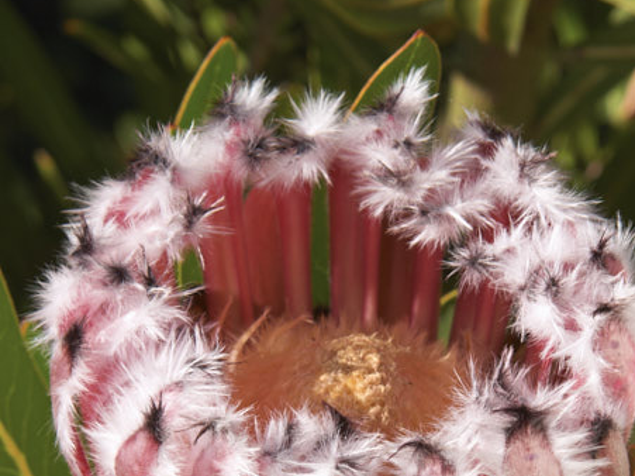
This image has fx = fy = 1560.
the brown furry center depth (from camera) (millimeters):
219
